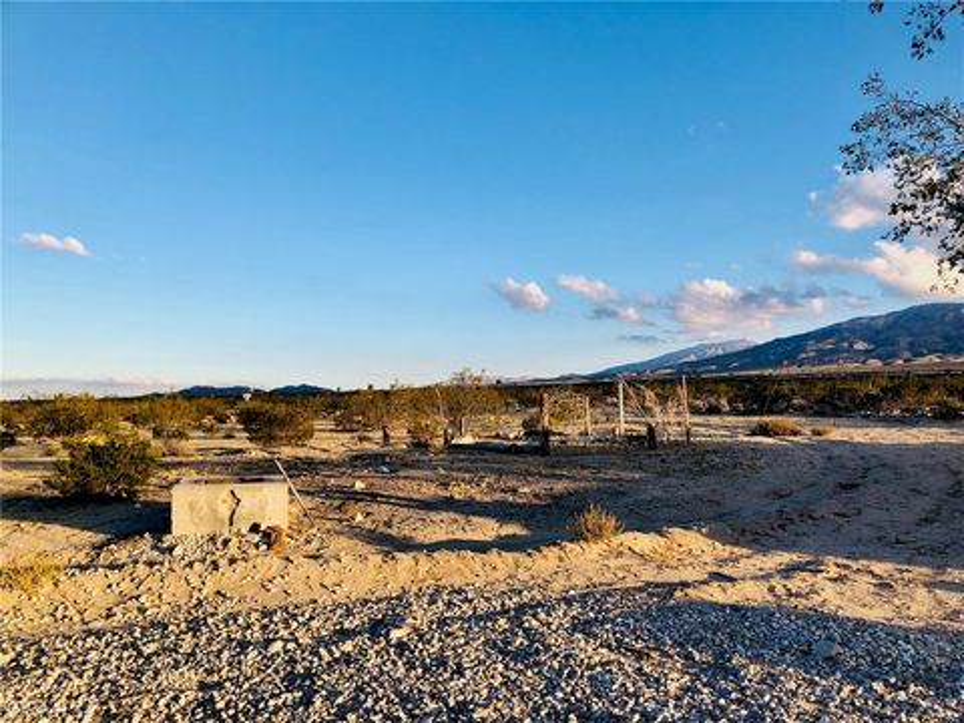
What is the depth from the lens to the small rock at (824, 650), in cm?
783.0
